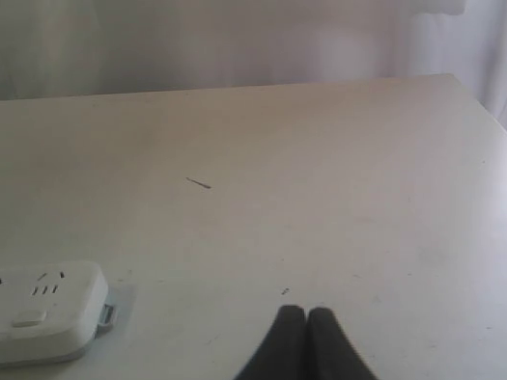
Input: For the next grasp on the power strip, shift left or shift right?
Output: Left.
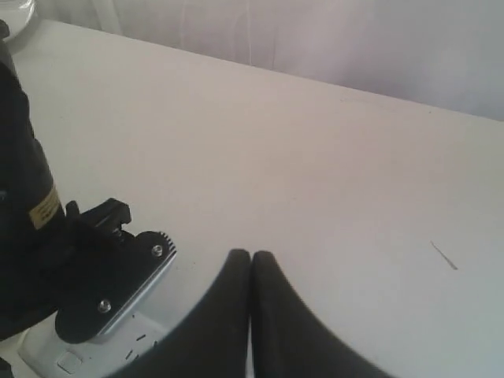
Input: For the next grasp on the power strip, shift left or shift right?
Output: Left.
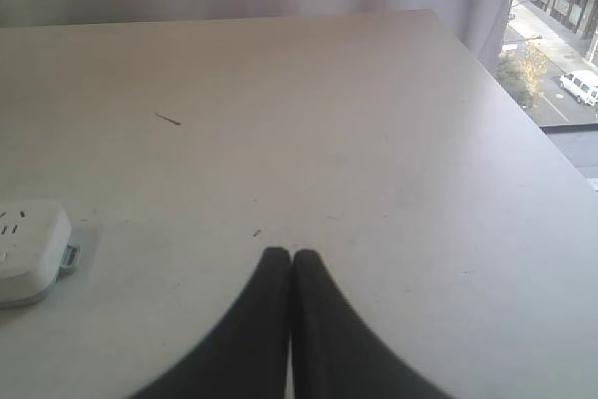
Input: For the next grasp on the power strip, shift left or shift right?
Output: Left.
